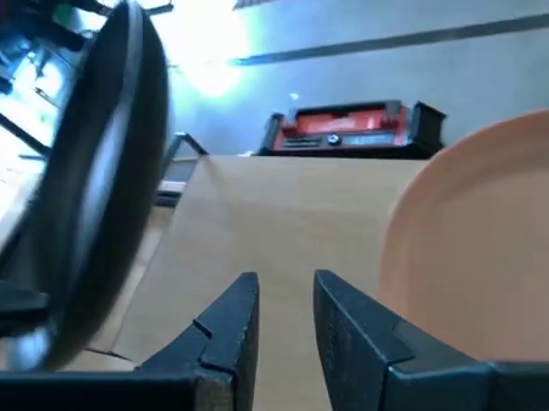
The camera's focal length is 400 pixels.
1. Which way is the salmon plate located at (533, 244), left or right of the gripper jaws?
The answer is right.
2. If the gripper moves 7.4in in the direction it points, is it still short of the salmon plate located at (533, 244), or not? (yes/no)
no
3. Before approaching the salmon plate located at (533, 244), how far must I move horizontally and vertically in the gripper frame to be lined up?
You'd move 6.0in right and 1.4in down.
